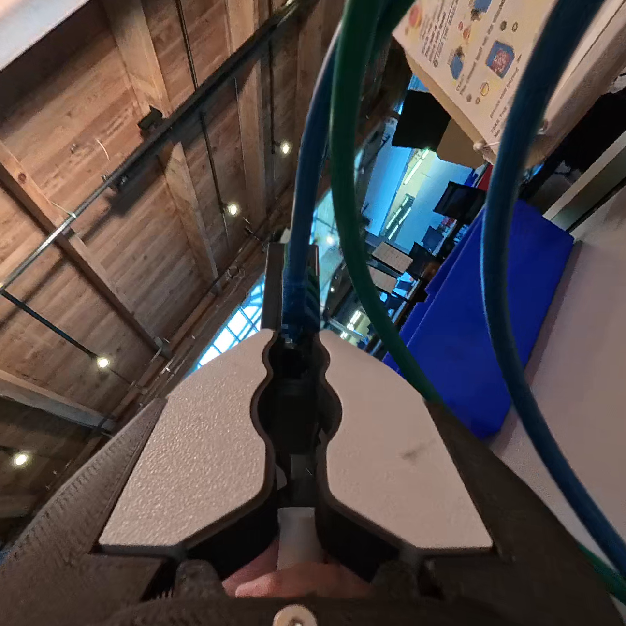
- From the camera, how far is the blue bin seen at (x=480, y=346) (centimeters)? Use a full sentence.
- From the look of it, the blue bin seen at (x=480, y=346) is 35.8 cm from the camera.
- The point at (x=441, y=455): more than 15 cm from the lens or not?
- no
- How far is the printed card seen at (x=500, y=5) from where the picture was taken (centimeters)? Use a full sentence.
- The distance between the camera and the printed card seen at (x=500, y=5) comes out to 38.0 cm.
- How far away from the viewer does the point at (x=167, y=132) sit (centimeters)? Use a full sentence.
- The range from the camera to the point at (x=167, y=132) is 328.0 cm.
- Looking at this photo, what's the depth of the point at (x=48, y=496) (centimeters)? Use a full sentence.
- The estimated depth of the point at (x=48, y=496) from the camera is 449.4 cm.
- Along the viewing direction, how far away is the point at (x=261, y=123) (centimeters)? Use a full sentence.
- The camera is separated from the point at (x=261, y=123) by 464.4 cm.
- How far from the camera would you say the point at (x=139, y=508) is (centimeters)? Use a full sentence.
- The point at (x=139, y=508) appears at a camera distance of 6.4 cm.
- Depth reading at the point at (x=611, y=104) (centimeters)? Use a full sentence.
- The camera sees the point at (x=611, y=104) at a depth of 169.0 cm.
